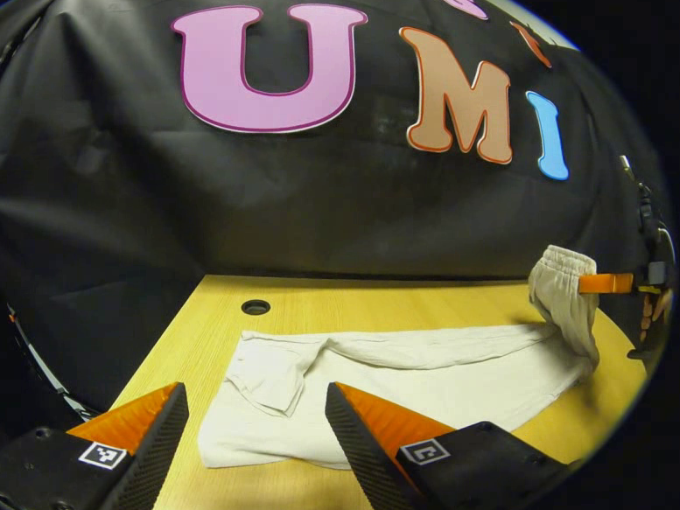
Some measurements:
Q: Give me the depth of point <273, 142>.
(A) 4 centimeters (B) 8 centimeters (C) 38 centimeters (D) 18 centimeters
A: C
Q: Which is farther out, point <207, 457> or point <222, 64>?
(A) point <207, 457> (B) point <222, 64>
A: B
Q: Which sits further from the lens, point <324, 96> or point <458, 414>?
(A) point <324, 96> (B) point <458, 414>
A: A
Q: Find the distance between point <473, 169> and the camera.
(A) 49 centimeters (B) 92 centimeters
A: A
Q: How far is point <368, 126> from me, looking through this camera?
(A) 40 centimeters (B) 12 centimeters (C) 22 centimeters
A: A
Q: Find the distance between point <324, 96> and point <273, 142>.
(A) 28 centimeters (B) 7 centimeters (C) 11 centimeters (D) 18 centimeters
A: C
